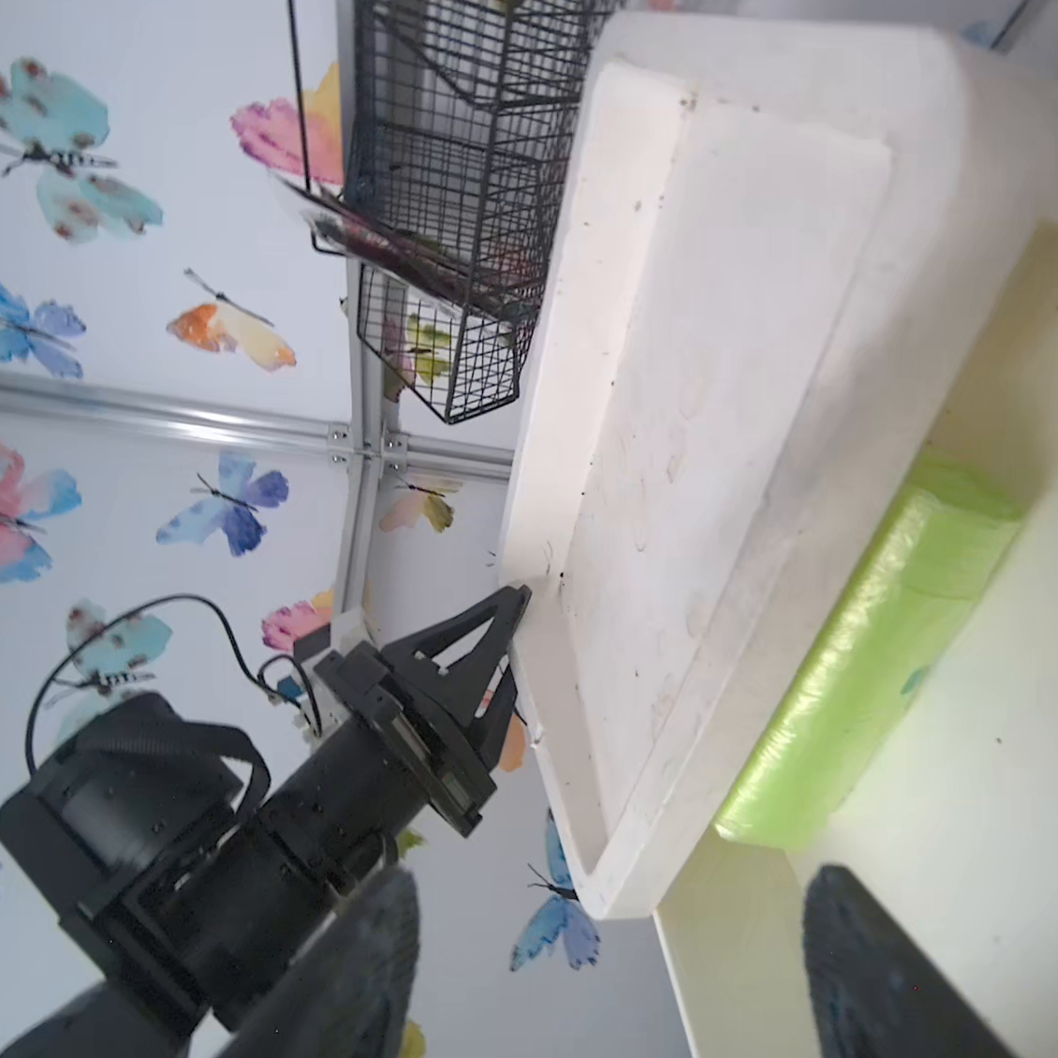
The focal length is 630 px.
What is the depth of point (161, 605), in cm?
65.3
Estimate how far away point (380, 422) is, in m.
0.711
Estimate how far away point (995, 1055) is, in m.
0.061
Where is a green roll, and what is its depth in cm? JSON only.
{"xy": [946, 533], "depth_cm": 16.3}
